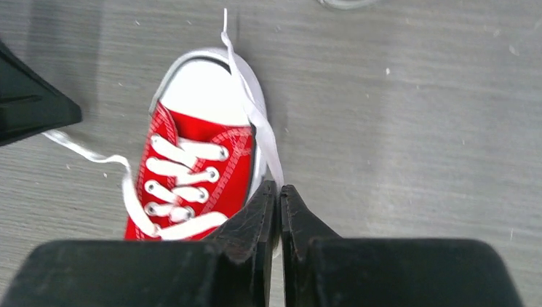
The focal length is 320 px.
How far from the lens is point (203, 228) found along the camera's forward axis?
21.9 centimetres

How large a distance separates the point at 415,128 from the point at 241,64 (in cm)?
14.3

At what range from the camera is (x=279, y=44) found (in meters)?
0.253

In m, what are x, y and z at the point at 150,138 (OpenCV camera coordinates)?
(-0.083, -0.010, 0.220)

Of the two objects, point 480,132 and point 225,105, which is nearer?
point 225,105

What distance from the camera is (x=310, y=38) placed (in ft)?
0.821

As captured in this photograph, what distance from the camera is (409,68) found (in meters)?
0.242

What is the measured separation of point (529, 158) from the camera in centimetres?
23.4

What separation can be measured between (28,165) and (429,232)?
346 millimetres

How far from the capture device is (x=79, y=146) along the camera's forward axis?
276mm

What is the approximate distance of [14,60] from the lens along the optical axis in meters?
0.201

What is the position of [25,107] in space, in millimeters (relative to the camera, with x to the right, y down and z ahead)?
(-164, -31, 216)

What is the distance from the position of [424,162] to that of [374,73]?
0.081 meters

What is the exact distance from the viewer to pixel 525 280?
0.238 meters

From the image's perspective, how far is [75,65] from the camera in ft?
0.899

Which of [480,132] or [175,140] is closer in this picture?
[175,140]

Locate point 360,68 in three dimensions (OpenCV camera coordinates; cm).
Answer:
(7.1, -6.7, 24.7)

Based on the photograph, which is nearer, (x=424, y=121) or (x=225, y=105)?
(x=225, y=105)

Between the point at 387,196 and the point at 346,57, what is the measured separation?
0.115 meters

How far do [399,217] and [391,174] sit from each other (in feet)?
0.114

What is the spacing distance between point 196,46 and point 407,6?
0.561 feet
